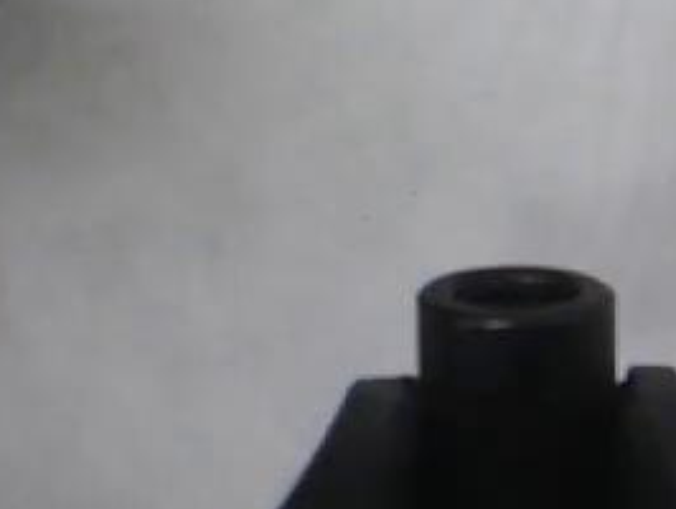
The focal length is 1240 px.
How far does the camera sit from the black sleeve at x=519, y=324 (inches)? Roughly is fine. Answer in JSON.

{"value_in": 4}

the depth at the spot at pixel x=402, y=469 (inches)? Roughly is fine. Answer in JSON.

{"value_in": 4}

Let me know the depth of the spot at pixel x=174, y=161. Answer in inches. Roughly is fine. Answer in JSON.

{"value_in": 11}

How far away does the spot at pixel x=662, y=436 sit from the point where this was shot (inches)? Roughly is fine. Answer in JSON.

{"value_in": 4}

